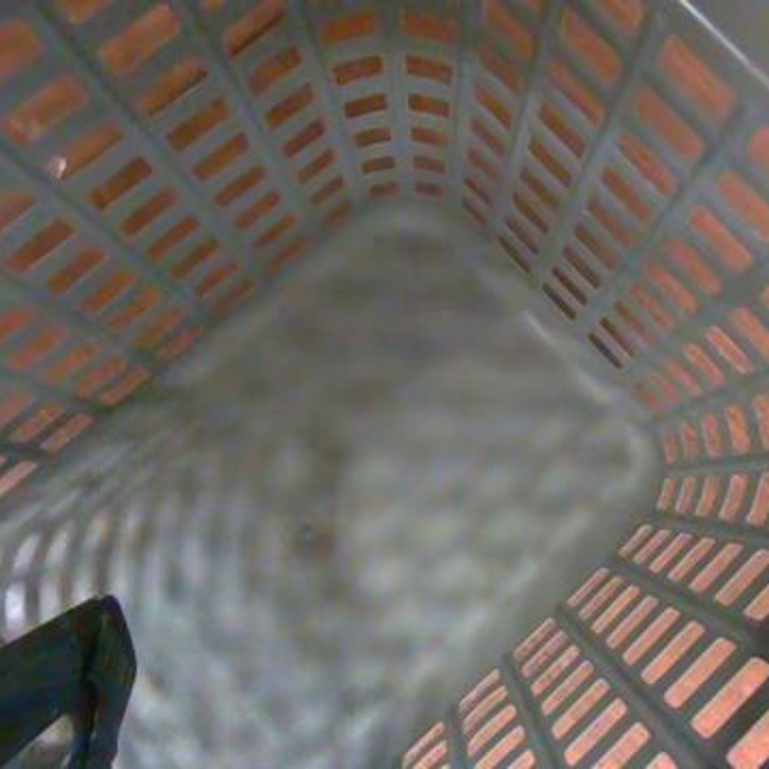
Is the grey plastic lattice basket at (755, 214) right of the gripper or left of it?
Answer: right
Estimate how much forward motion is left before the fingertips come level with the grey plastic lattice basket at (755, 214). (in inches) Digits only.
Answer: 5.4
Does the hand have to go higher or lower in its camera image to point at the grey plastic lattice basket at (755, 214)?
Answer: up
